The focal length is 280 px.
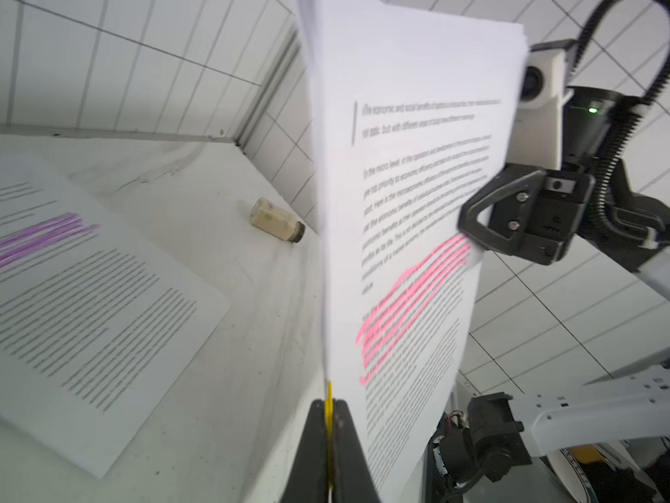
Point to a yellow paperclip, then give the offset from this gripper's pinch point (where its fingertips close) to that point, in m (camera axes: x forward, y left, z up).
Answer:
[328,405], offset (-0.007, -0.001, 0.005)

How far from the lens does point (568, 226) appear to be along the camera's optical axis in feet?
0.731

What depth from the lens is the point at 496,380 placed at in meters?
0.712

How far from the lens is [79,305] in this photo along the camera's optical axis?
0.270m

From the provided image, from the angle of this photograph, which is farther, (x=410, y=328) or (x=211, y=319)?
(x=211, y=319)

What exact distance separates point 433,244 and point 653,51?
638 mm

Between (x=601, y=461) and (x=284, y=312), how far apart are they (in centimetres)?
100.7

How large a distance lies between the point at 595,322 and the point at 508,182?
61.0 centimetres

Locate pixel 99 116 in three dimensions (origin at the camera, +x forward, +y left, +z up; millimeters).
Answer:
(436, 377, 202)

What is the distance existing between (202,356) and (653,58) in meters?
0.813

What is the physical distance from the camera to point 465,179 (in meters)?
0.184

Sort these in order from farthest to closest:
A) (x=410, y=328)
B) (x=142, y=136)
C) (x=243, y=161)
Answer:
(x=243, y=161)
(x=142, y=136)
(x=410, y=328)

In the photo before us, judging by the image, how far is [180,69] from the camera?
48.9 centimetres

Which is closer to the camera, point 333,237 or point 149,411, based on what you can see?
point 333,237

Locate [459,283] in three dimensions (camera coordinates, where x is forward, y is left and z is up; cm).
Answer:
(22.7, -9.8, -2.4)

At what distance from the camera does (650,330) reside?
584 millimetres

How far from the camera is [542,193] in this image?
23.2 centimetres

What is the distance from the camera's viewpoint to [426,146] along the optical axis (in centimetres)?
13.1
